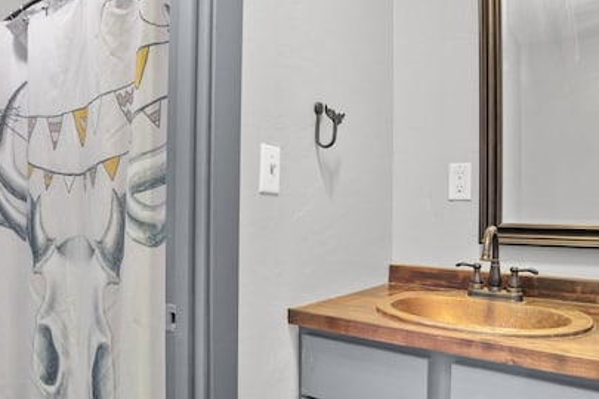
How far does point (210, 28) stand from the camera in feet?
3.13

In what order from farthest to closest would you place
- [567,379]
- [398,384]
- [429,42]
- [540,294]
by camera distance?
[429,42] → [540,294] → [398,384] → [567,379]

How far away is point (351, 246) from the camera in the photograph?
1401 millimetres

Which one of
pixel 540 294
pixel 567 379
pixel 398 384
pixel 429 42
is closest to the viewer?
pixel 567 379

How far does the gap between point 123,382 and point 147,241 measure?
1.32ft

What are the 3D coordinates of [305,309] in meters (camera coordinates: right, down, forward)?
(0.02, 0.29, 1.15)

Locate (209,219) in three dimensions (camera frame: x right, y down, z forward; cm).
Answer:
(-19, 4, 94)

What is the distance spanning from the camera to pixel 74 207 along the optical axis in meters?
1.46

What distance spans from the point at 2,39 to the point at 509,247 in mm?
2034

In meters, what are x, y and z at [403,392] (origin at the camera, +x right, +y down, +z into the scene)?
(0.24, 0.44, 1.00)

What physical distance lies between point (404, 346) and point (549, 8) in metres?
1.10

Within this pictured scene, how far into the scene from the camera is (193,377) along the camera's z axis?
37.0 inches

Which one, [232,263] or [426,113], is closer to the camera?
[232,263]

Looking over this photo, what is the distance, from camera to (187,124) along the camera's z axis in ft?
3.16

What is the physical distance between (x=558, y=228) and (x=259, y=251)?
900mm

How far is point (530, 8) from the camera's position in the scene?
4.43 feet

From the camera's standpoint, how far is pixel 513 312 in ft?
3.97

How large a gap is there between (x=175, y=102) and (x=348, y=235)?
2.20ft

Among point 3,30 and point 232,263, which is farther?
point 3,30

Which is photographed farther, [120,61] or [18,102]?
[18,102]

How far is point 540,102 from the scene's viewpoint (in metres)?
1.34

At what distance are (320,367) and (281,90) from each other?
0.72m

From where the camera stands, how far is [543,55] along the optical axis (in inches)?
52.3
